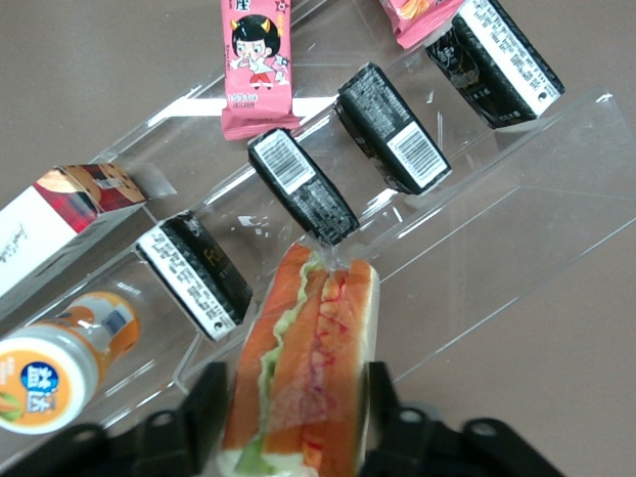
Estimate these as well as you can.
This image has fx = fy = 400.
Which one is more in the foreground, pixel (534, 418) or pixel (424, 99)?
Answer: Pixel (424, 99)
Tell me the distance from the viewpoint to pixel (187, 149).
Answer: 353 mm
What's the z-distance of pixel (186, 145) from the camera?
Answer: 352 mm
Report the depth difference of pixel (99, 235) with respect to pixel (434, 143).
Answer: 88 mm
How much distance lies between pixel (99, 235) and pixel (186, 145), point to point?
Answer: 106 mm
From this vantage point, how far off is pixel (15, 237)?
Answer: 249 mm
